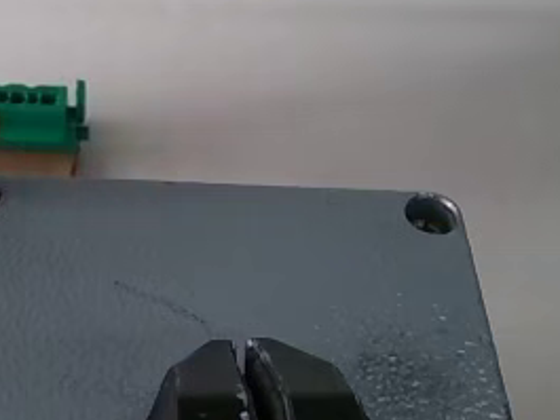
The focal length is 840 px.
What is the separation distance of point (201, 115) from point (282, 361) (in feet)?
0.455

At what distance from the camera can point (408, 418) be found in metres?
0.104

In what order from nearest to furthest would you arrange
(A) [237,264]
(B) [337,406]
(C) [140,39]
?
(B) [337,406], (A) [237,264], (C) [140,39]

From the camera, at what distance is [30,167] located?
19.7 centimetres

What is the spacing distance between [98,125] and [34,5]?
0.055 meters

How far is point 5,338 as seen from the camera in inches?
4.05

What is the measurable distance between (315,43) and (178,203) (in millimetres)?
144

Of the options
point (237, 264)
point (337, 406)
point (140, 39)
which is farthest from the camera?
point (140, 39)

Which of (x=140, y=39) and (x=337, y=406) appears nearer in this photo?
(x=337, y=406)

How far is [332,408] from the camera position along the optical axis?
86mm

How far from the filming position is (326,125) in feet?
0.762

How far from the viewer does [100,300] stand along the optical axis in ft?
0.357

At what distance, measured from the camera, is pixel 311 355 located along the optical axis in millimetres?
100

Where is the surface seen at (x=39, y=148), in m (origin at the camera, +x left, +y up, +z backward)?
(0.058, 0.015, -0.198)

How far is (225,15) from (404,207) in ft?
0.483

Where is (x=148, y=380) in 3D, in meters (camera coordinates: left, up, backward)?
(0.016, -0.021, -0.102)

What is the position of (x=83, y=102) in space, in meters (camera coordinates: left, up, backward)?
(0.048, 0.026, -0.203)

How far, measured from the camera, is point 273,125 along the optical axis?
22.9 centimetres

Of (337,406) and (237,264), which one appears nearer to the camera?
(337,406)

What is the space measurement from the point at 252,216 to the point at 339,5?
0.532 feet

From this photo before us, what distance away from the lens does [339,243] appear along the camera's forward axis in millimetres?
122

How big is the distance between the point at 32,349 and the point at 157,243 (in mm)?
24
